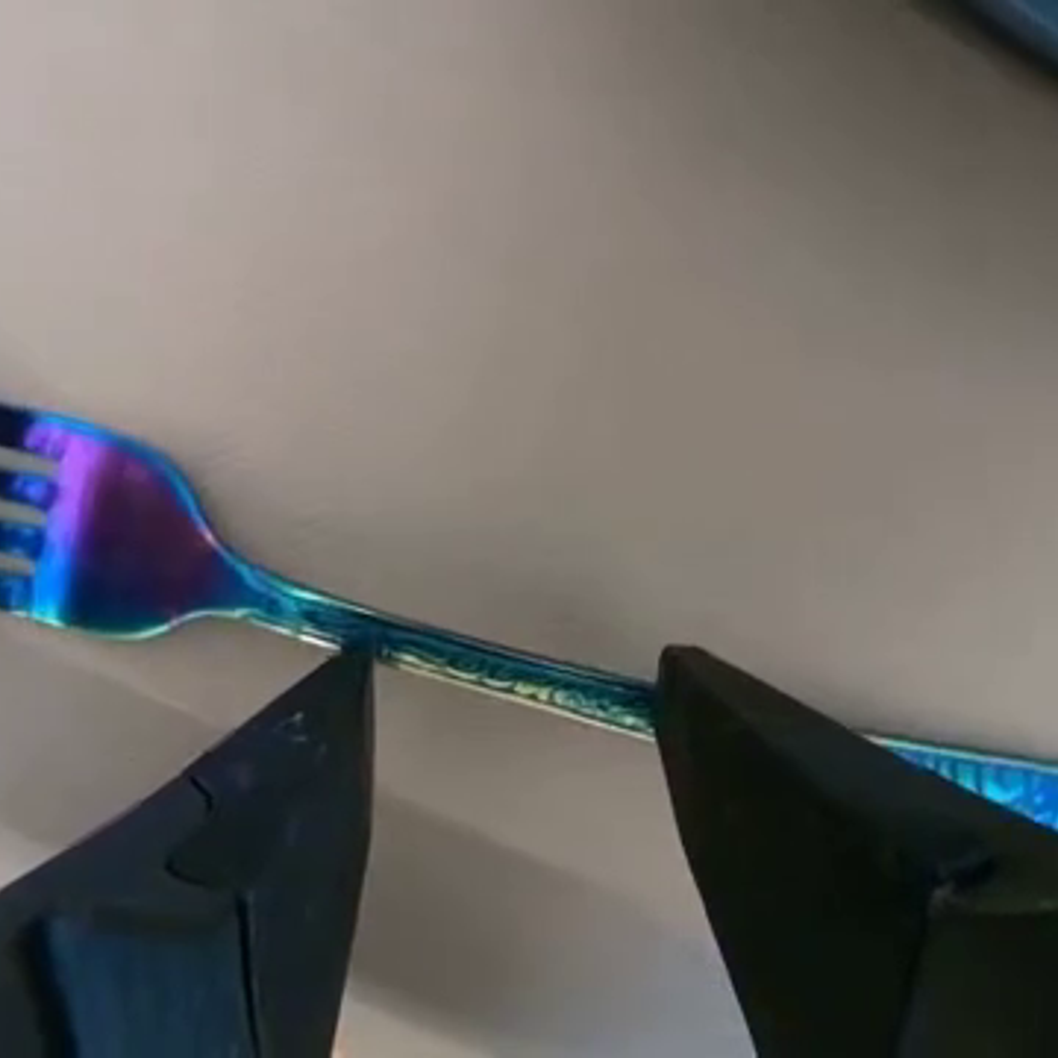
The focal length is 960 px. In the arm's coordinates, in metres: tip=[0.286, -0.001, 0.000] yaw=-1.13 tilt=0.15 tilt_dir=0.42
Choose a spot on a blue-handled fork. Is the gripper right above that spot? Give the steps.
Blue-handled fork: pixel (160, 545)
Where the gripper would land: (509, 668)
Offset right in the image ≈ -0.044 m
Offset up in the image ≈ 0.017 m
Image right, in the arm's axes = (cos(yaw), sin(yaw)) = (cos(-1.13), sin(-1.13)) = (0.427, -0.904)
Image up, in the arm's axes = (-sin(yaw), cos(yaw)) = (0.904, 0.427)
Move = offset right * image right + offset up * image up = -0.044 * (0.427, -0.904) + 0.017 * (0.904, 0.427) = (-0.003, 0.047) m
Goal = tip + move = (0.286, -0.001) + (-0.003, 0.047) = (0.283, 0.046) m
Distance to move = sqrt((-0.003)^2 + 0.047^2) = 0.047 m
Lined up (within 0.02 m)? 0.047 >= 0.02, so no
